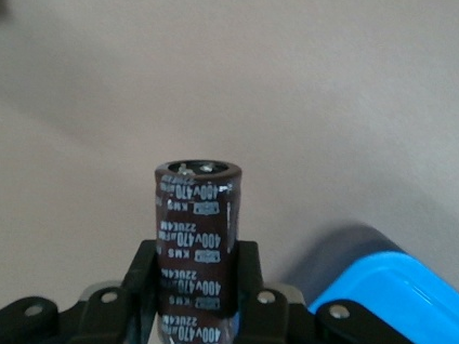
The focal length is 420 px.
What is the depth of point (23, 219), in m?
0.292
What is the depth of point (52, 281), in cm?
30.7
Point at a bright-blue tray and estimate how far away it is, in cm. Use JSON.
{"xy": [436, 317], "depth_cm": 34.7}
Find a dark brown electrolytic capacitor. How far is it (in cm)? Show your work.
Location: (195, 230)
Endpoints: (157, 258), (233, 258)
Apparent size = 233 - 157 = 76 px
Real size ≈ 2.5 cm
Depth = focal length * real size / apparent size = 420 * 2.5 / 76 = 13.8 cm
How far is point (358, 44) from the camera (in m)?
0.281
